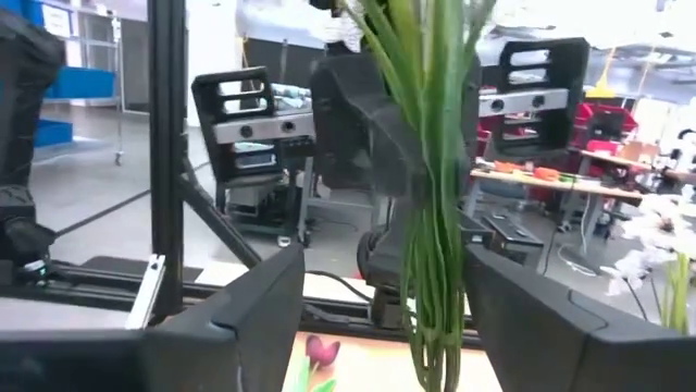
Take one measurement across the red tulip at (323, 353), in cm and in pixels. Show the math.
Actual span ≈ 4.3 cm
Opposite edges: (305, 349), (335, 357)
Apparent span = √((335 - 305)² + (357 - 349)²) = 31 px
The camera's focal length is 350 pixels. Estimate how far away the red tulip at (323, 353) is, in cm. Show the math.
Depth = focal length × actual span / apparent span = 350 × 4.3 / 31 = 48.5 cm
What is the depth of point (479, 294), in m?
0.091
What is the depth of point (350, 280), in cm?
73.5
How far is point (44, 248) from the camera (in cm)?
55.9
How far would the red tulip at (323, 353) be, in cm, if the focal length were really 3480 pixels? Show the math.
Depth = focal length × actual span / apparent span = 3480 × 4.3 / 31 = 482.7 cm
